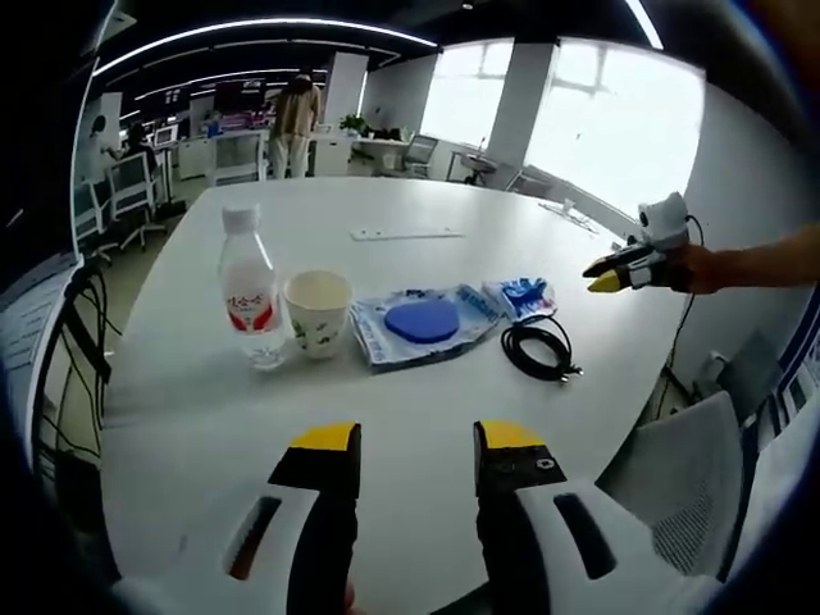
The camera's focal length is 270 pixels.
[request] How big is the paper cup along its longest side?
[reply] 9.6 cm
